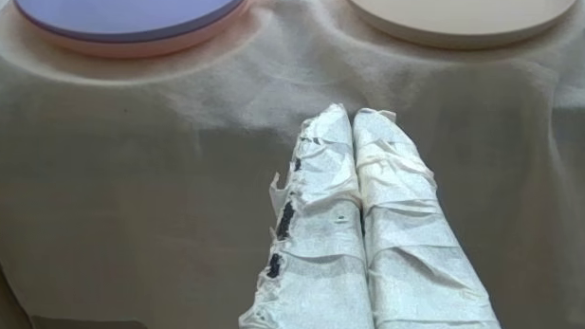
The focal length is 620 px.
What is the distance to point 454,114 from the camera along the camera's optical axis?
1.483 ft

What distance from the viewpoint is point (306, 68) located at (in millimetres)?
488

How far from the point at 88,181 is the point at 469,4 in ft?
1.101

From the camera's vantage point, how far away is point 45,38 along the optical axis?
46.3cm

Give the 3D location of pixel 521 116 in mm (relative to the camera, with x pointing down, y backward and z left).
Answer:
(-35, -449, -168)

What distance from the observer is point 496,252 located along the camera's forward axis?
49.9cm

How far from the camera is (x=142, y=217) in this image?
48.5cm

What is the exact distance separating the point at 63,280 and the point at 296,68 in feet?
0.925

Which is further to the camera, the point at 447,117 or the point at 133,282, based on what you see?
the point at 133,282

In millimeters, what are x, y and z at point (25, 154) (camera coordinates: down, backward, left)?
(-8, -464, 200)

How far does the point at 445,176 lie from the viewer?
469 millimetres

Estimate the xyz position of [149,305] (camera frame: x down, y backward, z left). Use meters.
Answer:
(0.122, -0.531, 0.123)

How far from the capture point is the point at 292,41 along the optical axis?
50.6cm

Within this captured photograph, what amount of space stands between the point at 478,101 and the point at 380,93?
0.235ft

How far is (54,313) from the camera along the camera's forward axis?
59.0cm

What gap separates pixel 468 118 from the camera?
45.3 cm

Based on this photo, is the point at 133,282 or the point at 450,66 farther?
the point at 133,282

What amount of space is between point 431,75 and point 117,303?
1.107 ft

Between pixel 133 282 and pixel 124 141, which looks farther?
pixel 133 282

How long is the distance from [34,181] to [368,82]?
0.874 ft

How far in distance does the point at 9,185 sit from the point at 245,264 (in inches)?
7.62
